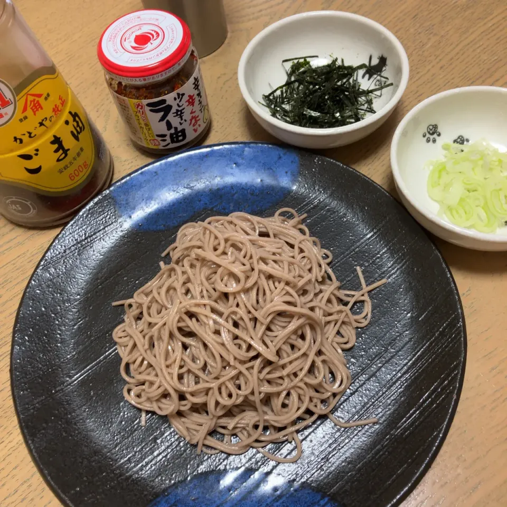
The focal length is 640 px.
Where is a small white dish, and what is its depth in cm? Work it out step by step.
Location: (321, 44)
Opposite edges: (237, 77), (407, 61)
Apparent size = √((407 - 237)² + (77 - 61)²) = 171 px
Physical size ≈ 12.7 cm
Distance from the camera = focal length · physical size / apparent size = 640 · 12.7 / 171 = 47.5 cm
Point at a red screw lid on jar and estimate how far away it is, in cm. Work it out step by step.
Location: (144, 46)
Opposite edges: (99, 56), (189, 36)
Apparent size = √((189 - 99)² + (56 - 36)²) = 92 px
Physical size ≈ 5.9 cm
Distance from the camera = focal length · physical size / apparent size = 640 · 5.9 / 92 = 41.0 cm
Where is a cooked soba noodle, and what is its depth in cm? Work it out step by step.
Location: (242, 333)
Opposite edges: (144, 422), (324, 251)
Apparent size = √((324 - 144)² + (422 - 251)²) = 248 px
Physical size ≈ 15.8 cm
Distance from the camera = focal length · physical size / apparent size = 640 · 15.8 / 248 = 40.8 cm
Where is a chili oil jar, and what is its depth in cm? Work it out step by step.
Location: (155, 80)
Opposite edges: (132, 12), (179, 149)
Apparent size = √((179 - 132)² + (149 - 12)²) = 145 px
Physical size ≈ 9.5 cm
Distance from the camera = focal length · physical size / apparent size = 640 · 9.5 / 145 = 41.9 cm
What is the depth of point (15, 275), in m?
0.461
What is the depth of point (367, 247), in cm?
43.3
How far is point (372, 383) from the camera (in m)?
0.399
